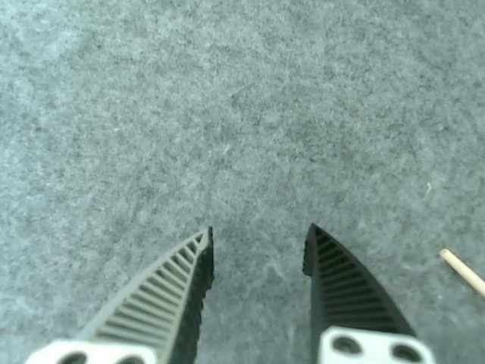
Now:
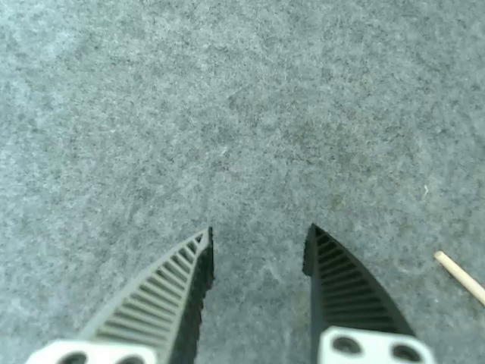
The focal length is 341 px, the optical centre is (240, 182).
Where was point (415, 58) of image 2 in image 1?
[417, 55]
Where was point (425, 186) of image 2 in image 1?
[428, 183]
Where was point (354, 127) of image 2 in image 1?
[356, 124]
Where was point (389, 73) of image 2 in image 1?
[391, 70]
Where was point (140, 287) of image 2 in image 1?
on the gripper
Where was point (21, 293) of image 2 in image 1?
[26, 292]
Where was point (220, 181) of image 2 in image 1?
[223, 179]
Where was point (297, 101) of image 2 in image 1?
[299, 100]
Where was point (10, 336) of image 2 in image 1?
[15, 334]
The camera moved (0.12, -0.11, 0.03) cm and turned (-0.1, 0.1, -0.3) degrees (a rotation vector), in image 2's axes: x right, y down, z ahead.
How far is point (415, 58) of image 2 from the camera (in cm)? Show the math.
In image 1: (417, 55)
Lens distortion: small
Corrected for the turn = (417, 55) rotated by (0.1, -0.1, 0.3) degrees = (417, 55)
Parallax in y = 55 − 58 = -3 px, too small to triangulate
Estimated depth ≈ 18.2 cm
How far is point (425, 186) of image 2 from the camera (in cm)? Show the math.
In image 1: (428, 183)
Lens distortion: small
Corrected for the turn = (428, 183) rotated by (0.1, -0.1, 0.3) degrees = (427, 183)
Parallax in y = 183 − 186 = -3 px, too small to triangulate
Estimated depth ≈ 17.2 cm
